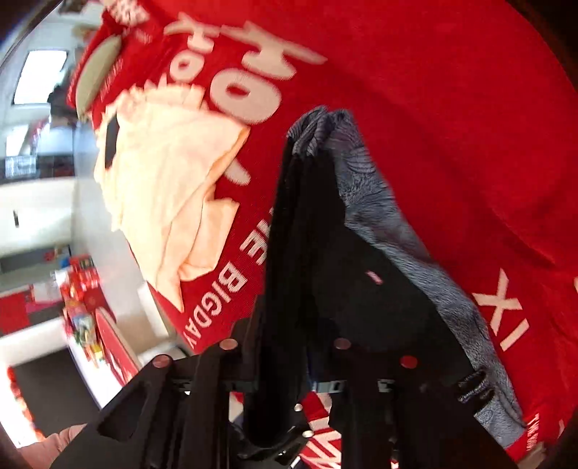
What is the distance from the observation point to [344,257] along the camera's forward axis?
0.213 m

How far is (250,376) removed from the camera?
0.220 feet

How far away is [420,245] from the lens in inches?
7.50

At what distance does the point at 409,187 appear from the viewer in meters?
0.197

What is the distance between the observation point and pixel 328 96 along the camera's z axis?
216mm

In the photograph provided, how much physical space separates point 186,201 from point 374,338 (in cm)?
30.6

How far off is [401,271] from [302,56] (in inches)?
11.50

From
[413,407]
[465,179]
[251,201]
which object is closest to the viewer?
[413,407]

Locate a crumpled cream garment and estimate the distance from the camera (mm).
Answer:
[163, 180], 329 mm

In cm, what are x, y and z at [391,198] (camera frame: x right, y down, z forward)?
(10.4, -4.6, 19.4)

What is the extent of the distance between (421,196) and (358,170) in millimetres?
73

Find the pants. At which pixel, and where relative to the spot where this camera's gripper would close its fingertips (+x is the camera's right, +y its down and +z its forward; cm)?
[361,289], offset (7.6, 0.7, 8.1)

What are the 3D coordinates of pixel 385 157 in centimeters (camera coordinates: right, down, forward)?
(10.5, -9.2, 20.2)

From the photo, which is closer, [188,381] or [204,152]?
[188,381]

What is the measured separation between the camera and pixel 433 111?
0.146 m

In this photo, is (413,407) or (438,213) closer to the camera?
(413,407)

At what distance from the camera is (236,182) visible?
0.269 m

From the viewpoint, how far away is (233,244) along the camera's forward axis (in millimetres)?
280

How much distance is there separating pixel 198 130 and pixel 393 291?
33.5 centimetres
